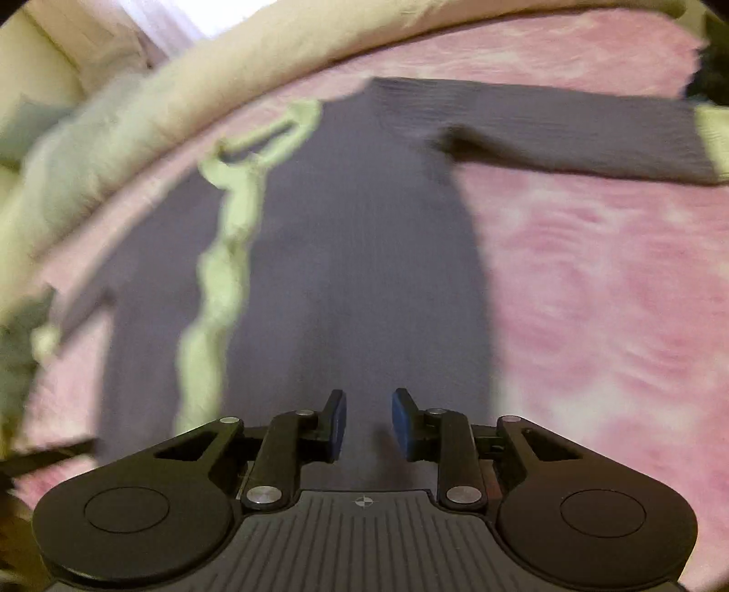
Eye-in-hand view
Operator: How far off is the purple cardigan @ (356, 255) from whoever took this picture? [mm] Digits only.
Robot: 272
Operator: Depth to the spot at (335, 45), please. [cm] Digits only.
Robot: 44.1
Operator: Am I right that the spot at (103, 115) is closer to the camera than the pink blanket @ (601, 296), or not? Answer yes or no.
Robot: No.
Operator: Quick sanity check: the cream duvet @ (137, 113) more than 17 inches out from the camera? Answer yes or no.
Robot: Yes.
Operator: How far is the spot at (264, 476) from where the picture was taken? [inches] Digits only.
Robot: 2.4
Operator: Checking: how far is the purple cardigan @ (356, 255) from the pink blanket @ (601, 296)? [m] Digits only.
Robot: 0.191
